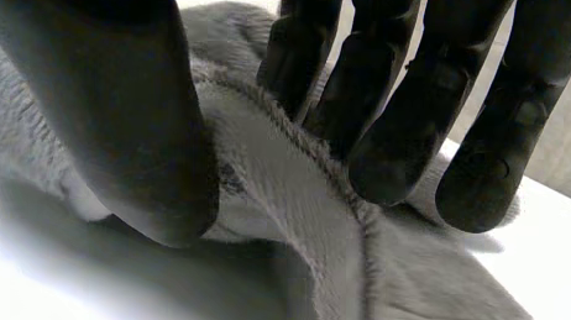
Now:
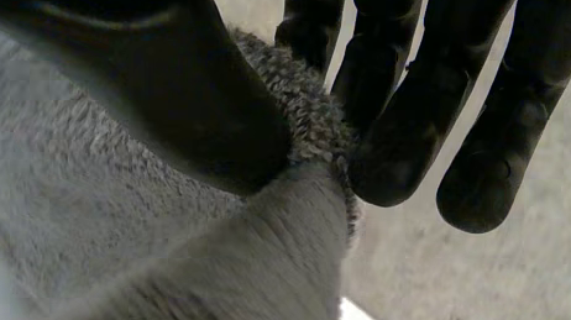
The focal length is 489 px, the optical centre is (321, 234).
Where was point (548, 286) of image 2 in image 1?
out of view
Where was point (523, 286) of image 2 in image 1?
out of view
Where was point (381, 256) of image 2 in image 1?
out of view
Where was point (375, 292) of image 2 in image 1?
out of view
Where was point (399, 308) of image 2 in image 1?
out of view
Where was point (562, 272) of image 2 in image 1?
out of view
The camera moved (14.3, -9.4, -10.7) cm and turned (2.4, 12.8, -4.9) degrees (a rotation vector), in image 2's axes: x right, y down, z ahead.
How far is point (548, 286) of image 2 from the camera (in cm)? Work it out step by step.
Match in image 1: out of view, so can't triangulate
Depth by eye ≈ 63.4 cm
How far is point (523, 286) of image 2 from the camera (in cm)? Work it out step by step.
Match in image 1: out of view, so can't triangulate
Depth by eye ≈ 64.9 cm
